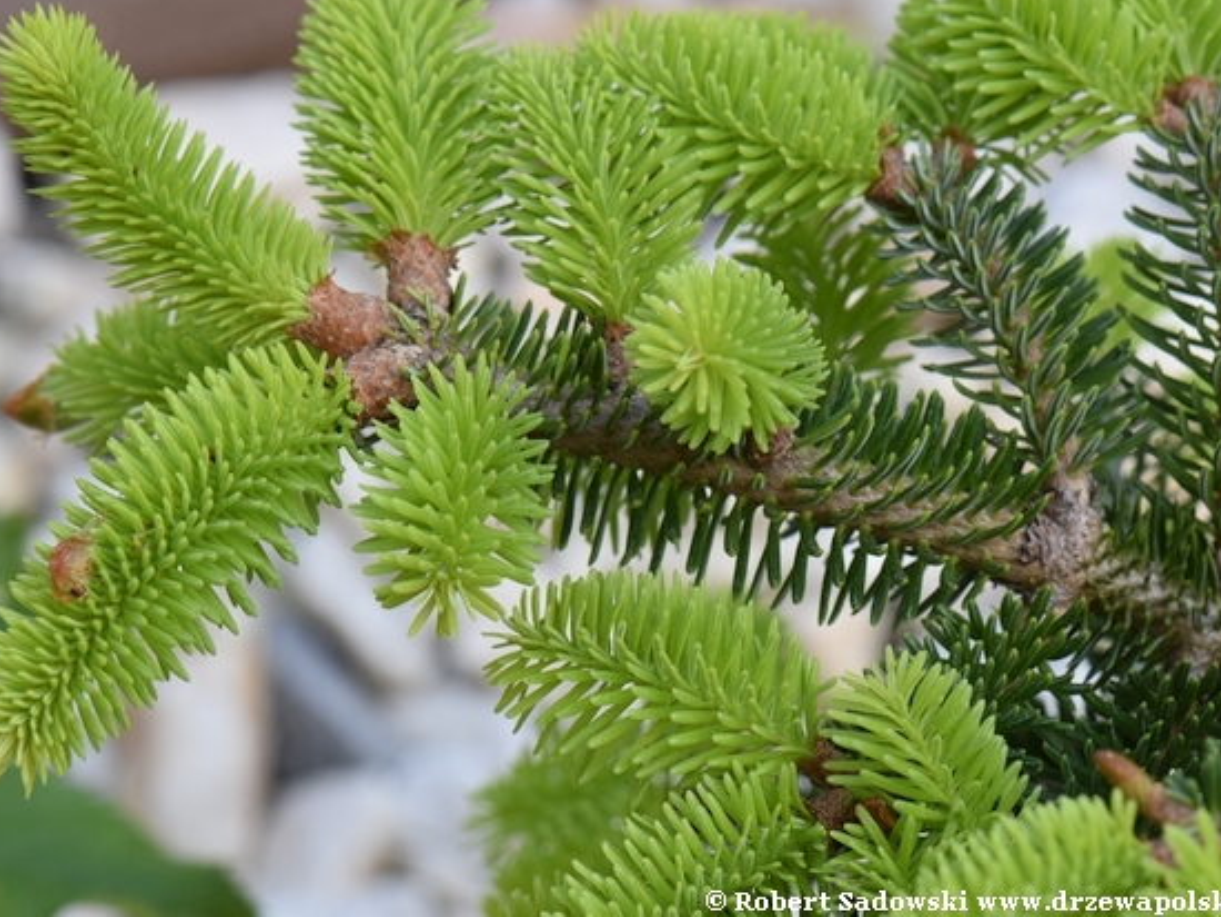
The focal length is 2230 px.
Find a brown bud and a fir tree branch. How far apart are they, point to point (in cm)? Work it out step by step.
Brown bud: pixel (342, 320), depth: about 28.7 cm
Fir tree branch: pixel (1219, 327), depth: about 30.4 cm
Difference in the image plane: about 11.8 cm
Depth difference = 30.4 - 28.7 = 1.7 cm
Distance = sqrt(difference in the image plane^2 + depth difference^2) = sqrt(11.8^2 + 1.7^2) = 11.9 cm
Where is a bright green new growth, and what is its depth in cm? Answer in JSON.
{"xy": [156, 556], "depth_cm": 26.5}
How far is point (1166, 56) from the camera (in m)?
0.309
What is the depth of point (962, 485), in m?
0.299
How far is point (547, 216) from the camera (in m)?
0.298
